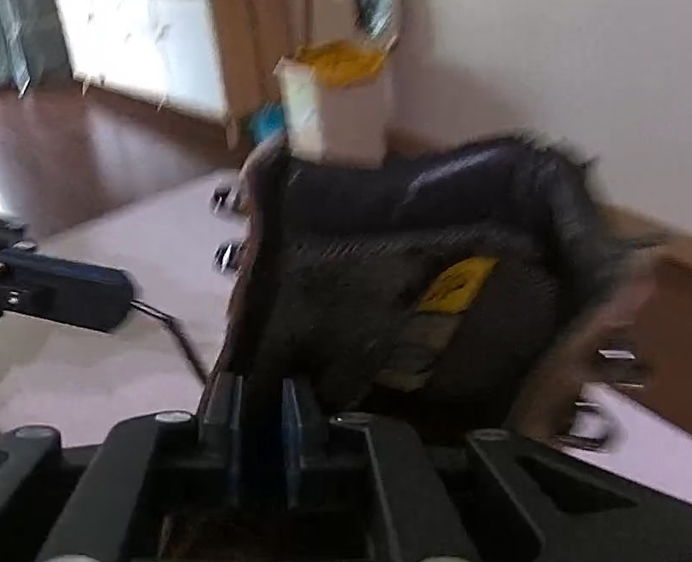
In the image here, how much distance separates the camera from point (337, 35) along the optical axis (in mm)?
1970

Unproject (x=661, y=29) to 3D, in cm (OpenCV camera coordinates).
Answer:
(72.2, -54.1, 121.4)

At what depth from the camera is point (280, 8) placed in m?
2.08

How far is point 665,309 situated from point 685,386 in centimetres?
23.8

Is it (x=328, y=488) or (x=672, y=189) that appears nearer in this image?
(x=328, y=488)

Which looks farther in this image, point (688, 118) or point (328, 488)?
point (688, 118)

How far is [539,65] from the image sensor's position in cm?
151.1

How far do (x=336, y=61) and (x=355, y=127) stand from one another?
0.663 feet

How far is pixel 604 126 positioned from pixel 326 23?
995 mm

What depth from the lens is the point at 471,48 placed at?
1638 millimetres

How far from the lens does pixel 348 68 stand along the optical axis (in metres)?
1.73

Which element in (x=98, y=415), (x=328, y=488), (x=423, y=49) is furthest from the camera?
(x=423, y=49)

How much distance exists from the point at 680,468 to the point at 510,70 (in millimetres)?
1491

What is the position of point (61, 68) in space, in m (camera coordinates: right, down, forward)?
(-1.522, -1.157, 3.065)

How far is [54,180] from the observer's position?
2147 mm

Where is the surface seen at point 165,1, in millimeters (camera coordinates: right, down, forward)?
(-636, -1021, 2087)

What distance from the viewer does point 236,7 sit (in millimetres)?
1985

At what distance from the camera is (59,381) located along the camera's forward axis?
30.4cm

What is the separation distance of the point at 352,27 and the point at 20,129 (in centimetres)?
173.8

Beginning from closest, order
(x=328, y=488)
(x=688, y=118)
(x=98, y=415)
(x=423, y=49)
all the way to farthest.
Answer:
1. (x=328, y=488)
2. (x=98, y=415)
3. (x=688, y=118)
4. (x=423, y=49)

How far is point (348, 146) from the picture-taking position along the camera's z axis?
185.4cm

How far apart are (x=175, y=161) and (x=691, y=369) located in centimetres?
177.9
